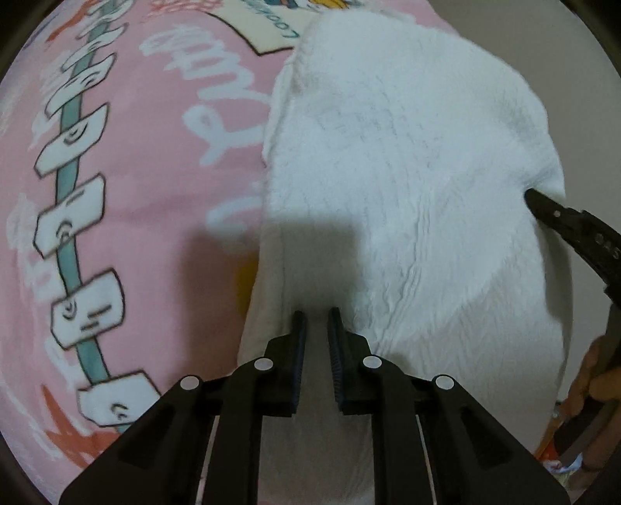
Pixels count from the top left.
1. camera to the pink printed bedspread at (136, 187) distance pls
102 mm
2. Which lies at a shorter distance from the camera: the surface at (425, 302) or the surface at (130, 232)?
the surface at (130, 232)
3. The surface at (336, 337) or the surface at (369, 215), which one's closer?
the surface at (336, 337)
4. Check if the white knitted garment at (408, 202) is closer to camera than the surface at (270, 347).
no
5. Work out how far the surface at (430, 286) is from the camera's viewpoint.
126 mm
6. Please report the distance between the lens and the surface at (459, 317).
131 mm
